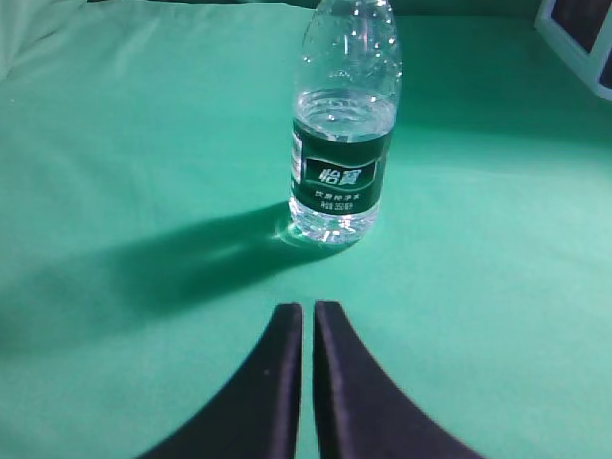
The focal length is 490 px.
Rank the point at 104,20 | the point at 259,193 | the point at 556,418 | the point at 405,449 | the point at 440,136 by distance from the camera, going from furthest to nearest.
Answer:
the point at 104,20
the point at 440,136
the point at 259,193
the point at 556,418
the point at 405,449

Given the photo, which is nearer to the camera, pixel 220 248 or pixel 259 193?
pixel 220 248

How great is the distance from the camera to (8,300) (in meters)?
0.279

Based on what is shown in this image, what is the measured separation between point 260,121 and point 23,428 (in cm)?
30.1

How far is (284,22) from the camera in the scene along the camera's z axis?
2.109 feet

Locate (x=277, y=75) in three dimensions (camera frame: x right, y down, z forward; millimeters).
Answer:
(-30, -165, 520)

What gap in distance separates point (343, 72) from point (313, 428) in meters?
0.176

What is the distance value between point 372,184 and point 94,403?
0.614ft

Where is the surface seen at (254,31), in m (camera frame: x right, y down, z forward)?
(-0.065, -0.249, 0.612)

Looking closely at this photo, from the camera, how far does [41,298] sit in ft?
0.920

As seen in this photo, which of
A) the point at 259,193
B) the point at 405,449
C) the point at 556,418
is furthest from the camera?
the point at 259,193

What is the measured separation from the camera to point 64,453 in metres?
0.218

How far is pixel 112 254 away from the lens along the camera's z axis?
0.309 m

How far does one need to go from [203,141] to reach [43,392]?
236 millimetres

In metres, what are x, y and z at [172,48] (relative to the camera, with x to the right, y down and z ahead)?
(-0.153, -0.208, 0.559)

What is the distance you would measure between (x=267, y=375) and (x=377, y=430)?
23 mm

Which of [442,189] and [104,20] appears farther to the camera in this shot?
[104,20]

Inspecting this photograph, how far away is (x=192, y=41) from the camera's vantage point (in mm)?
577

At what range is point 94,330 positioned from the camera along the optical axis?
0.266m

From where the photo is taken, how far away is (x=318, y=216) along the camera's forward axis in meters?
0.309

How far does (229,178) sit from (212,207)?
0.037 metres

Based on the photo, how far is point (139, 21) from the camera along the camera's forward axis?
61.9cm
